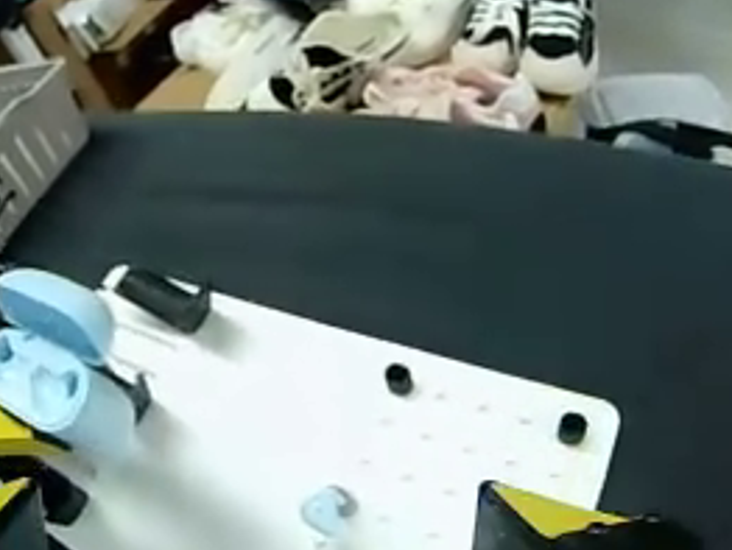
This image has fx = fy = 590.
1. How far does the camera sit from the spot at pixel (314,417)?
26.3 cm.
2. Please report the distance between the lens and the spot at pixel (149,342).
30.8 cm.
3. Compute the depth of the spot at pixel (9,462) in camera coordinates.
24.2 cm.
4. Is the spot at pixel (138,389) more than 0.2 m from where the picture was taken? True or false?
True.
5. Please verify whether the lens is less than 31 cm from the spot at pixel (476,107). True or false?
False.
